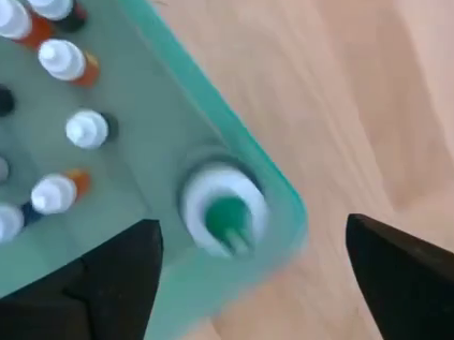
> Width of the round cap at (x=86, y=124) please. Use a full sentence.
In reality, the round cap at (x=86, y=124) is 1.9 cm wide.
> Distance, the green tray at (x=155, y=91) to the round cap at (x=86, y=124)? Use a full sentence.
The round cap at (x=86, y=124) lies at a distance from the green tray at (x=155, y=91) of about 4.8 cm.
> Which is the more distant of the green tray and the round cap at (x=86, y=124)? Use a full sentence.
Measured from the camera, the farther of the green tray and the round cap at (x=86, y=124) is the green tray.
